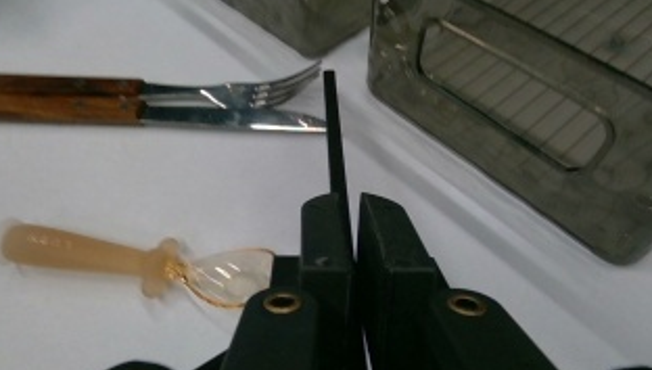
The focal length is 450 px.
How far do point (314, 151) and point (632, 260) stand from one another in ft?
0.47

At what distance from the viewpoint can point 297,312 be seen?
6.7 cm

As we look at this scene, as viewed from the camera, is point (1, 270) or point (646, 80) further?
point (646, 80)

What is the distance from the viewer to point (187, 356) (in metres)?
0.17

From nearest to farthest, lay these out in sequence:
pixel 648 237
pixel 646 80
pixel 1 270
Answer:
pixel 648 237 → pixel 1 270 → pixel 646 80

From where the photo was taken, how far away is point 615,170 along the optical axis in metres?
0.16

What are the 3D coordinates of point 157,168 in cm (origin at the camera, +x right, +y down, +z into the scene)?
(-8.6, -0.8, 22.7)

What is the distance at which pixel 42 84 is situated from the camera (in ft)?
0.83

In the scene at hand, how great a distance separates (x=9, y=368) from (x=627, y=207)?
24.2 centimetres

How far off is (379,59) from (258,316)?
18.5cm

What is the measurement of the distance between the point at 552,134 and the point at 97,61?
10.49 inches

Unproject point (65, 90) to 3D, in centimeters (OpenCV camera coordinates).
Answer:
(-14.8, -5.4, 25.1)

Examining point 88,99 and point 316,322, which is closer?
point 316,322

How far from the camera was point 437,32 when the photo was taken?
195mm

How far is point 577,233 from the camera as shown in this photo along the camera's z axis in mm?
191

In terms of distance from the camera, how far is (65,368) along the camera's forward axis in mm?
169

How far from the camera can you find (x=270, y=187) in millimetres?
217

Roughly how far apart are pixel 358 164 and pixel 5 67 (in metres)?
0.24

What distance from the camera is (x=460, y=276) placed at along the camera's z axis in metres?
0.19

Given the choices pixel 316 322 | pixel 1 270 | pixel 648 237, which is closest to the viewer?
pixel 316 322

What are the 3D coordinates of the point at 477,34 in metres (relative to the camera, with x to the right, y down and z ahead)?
(0.056, -0.056, 0.174)

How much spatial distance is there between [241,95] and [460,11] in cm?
12.5
